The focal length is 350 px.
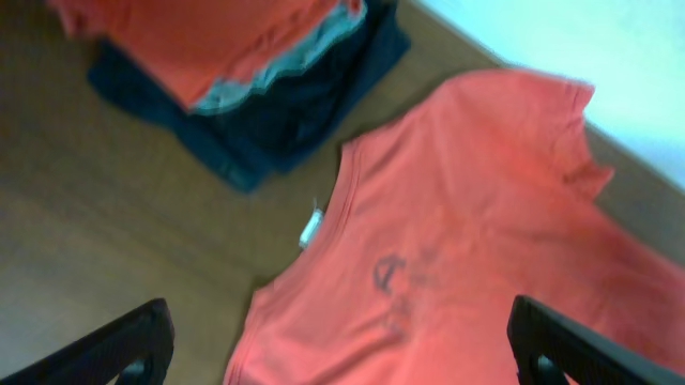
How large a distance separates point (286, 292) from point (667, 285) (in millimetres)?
491

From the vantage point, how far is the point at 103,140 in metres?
0.307

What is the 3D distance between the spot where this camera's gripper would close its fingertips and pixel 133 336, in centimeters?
5.0

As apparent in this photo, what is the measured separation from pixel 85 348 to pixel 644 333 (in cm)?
56.5

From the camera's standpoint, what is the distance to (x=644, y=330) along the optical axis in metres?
0.421

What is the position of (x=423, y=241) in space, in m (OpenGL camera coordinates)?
(0.085, -0.051, -0.369)

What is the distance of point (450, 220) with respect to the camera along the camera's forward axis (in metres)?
0.382

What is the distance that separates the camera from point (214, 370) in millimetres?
291

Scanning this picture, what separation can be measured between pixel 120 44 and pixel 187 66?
0.196 feet

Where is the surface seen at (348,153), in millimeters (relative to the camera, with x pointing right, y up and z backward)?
(5, 41, -365)

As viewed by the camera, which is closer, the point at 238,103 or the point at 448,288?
the point at 238,103

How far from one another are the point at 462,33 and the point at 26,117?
477 millimetres

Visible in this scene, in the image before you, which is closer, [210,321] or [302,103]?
[210,321]

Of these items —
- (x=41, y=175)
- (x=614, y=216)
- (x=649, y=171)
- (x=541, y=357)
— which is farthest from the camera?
(x=649, y=171)

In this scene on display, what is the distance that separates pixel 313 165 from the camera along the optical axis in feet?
1.165

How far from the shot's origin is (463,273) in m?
0.373

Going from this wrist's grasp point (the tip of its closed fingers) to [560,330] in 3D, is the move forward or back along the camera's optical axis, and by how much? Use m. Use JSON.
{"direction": "back", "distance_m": 0.021}

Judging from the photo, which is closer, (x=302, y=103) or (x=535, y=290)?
(x=302, y=103)

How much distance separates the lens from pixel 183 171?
320mm

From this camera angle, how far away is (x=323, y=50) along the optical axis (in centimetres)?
34.2

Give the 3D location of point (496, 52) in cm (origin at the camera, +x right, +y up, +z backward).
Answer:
(20.2, 18.6, -45.7)

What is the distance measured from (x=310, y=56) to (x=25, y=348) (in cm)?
33.4

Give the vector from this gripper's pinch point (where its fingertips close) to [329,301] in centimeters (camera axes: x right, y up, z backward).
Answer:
(-1.3, -6.8, -23.3)

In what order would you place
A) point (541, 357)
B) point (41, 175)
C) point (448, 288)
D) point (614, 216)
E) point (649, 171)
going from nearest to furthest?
point (541, 357) → point (41, 175) → point (448, 288) → point (614, 216) → point (649, 171)

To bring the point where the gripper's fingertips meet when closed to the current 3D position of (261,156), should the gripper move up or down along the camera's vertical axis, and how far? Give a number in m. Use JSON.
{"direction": "up", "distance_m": 0.066}

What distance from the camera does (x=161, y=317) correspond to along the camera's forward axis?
3.53 inches

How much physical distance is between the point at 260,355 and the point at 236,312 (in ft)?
0.140
